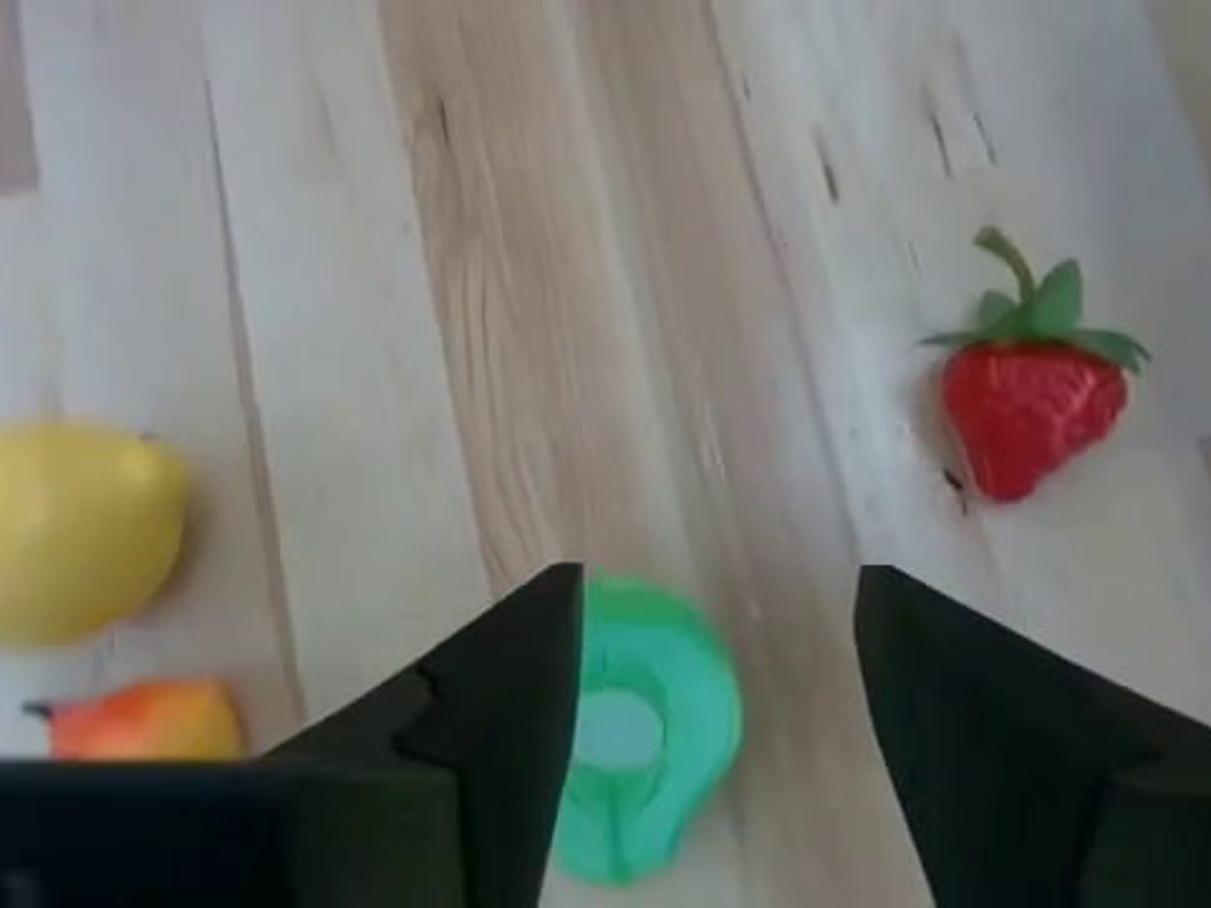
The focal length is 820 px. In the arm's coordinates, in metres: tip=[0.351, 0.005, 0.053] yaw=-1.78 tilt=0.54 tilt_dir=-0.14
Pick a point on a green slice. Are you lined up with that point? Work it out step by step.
Green slice: at (657, 710)
Spot straight below the gripper: (708, 597)
Offset right in the image ≈ -0.010 m
Offset up in the image ≈ -0.021 m
Image right, in the arm's axes = (cos(yaw), sin(yaw)) = (cos(-1.78), sin(-1.78)) = (-0.208, -0.978)
Image up, in the arm's axes = (-sin(yaw), cos(yaw)) = (0.978, -0.208)
Move = offset right · image right + offset up · image up = -0.010 · (-0.208, -0.978) + (-0.021) · (0.978, -0.208) = (-0.018, 0.014) m
New position = tip + move = (0.351, 0.005) + (-0.018, 0.014) = (0.333, 0.019) m
Distance to move = √((-0.018)² + 0.014²) = 0.023 m
Lined up (within 0.02 m)? 0.023 ≥ 0.02, so no
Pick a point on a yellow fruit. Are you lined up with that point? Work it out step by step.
Yellow fruit: at (34, 525)
Spot straight below the gripper: (708, 597)
Offset right in the image ≈ -0.121 m
Offset up in the image ≈ 0.012 m
Image right, in the arm's axes = (cos(yaw), sin(yaw)) = (cos(-1.78), sin(-1.78)) = (-0.208, -0.978)
Image up, in the arm's axes = (-sin(yaw), cos(yaw)) = (0.978, -0.208)
Move = offset right · image right + offset up · image up = -0.121 · (-0.208, -0.978) + 0.012 · (0.978, -0.208) = (0.037, 0.116) m
New position = tip + move = (0.351, 0.005) + (0.037, 0.116) = (0.388, 0.121) m
Distance to move = √(0.037² + 0.116²) = 0.122 m
Lined up (within 0.02 m)? 0.122 ≥ 0.02, so no
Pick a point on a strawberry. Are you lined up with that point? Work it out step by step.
Strawberry: at (1033, 374)
Spot straight below the gripper: (708, 597)
Offset right in the image ≈ 0.059 m
Offset up in the image ≈ 0.039 m
Image right, in the arm's axes = (cos(yaw), sin(yaw)) = (cos(-1.78), sin(-1.78)) = (-0.208, -0.978)
Image up, in the arm's axes = (-sin(yaw), cos(yaw)) = (0.978, -0.208)
Move = offset right · image right + offset up · image up = 0.059 · (-0.208, -0.978) + 0.039 · (0.978, -0.208) = (0.026, -0.066) m
New position = tip + move = (0.351, 0.005) + (0.026, -0.066) = (0.377, -0.061) m
Distance to move = √(0.026² + (-0.066)²) = 0.071 m
Lined up (within 0.02 m)? 0.071 ≥ 0.02, so no
